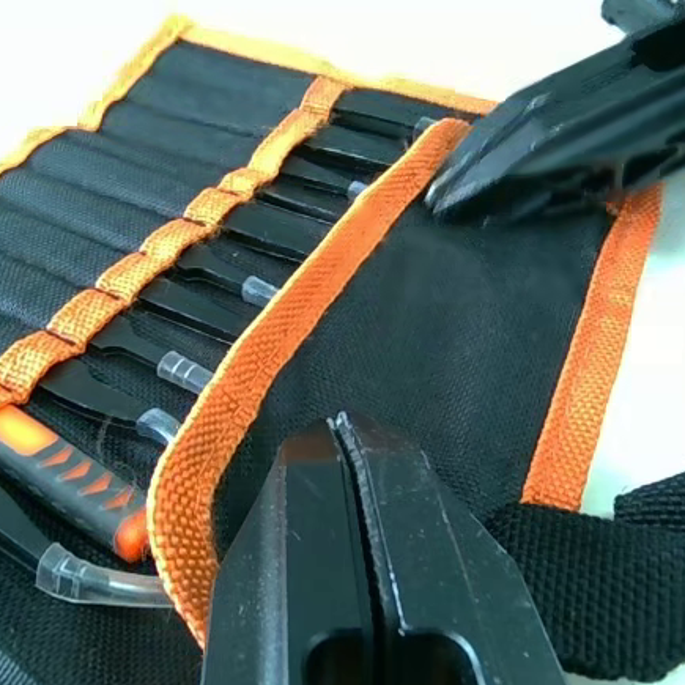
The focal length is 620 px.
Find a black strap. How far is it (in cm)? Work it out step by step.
Location: (659, 536)
Edge pixels: (633, 489), (672, 671)
Span in pixels = √((672 - 633)² + (671 - 489)²) = 186 px
Real span ≈ 2.7 cm
Distance = focal length · real span / span in pixels = 620 · 2.7 / 186 = 9.0 cm
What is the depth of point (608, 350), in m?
0.119
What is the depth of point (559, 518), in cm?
9.1
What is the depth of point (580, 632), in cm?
8.0
